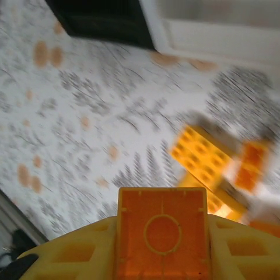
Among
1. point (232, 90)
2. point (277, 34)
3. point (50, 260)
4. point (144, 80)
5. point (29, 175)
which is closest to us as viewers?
point (50, 260)

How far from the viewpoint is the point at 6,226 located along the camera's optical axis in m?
0.459

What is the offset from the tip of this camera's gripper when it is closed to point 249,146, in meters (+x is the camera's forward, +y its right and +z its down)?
(0.046, 0.060, -0.031)

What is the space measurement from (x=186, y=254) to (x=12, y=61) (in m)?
0.428

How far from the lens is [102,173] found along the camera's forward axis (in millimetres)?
283

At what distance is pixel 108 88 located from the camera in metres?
0.265

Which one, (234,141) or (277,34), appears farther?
(234,141)

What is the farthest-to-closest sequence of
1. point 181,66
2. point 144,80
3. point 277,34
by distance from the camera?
1. point 144,80
2. point 181,66
3. point 277,34

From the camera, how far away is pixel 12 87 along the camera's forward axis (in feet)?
1.319

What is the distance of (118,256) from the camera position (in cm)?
7.5

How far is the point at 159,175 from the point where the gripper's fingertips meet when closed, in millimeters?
140

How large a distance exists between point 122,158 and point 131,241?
0.611 feet

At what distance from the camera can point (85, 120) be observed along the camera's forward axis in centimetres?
29.3

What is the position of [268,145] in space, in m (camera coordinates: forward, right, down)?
(0.167, 0.098, 0.004)

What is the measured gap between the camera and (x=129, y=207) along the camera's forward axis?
78 mm

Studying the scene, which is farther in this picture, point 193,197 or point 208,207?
point 208,207

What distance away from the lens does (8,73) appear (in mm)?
405

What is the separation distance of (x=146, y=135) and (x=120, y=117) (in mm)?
40

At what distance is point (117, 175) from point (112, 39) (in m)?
0.146

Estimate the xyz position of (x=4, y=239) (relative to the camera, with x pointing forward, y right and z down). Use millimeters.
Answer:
(469, -267, 196)

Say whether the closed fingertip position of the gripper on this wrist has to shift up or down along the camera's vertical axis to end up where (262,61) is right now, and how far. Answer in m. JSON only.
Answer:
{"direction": "up", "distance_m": 0.085}

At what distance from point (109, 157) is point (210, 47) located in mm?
169

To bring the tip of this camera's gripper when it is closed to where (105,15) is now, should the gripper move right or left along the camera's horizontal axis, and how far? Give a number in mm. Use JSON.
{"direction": "left", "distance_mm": 39}

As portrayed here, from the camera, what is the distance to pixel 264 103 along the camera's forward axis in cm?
16.6

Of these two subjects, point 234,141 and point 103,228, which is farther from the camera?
point 234,141

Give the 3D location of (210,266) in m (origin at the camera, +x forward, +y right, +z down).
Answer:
(0.070, 0.023, 0.041)

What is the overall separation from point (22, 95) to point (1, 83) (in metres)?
0.075
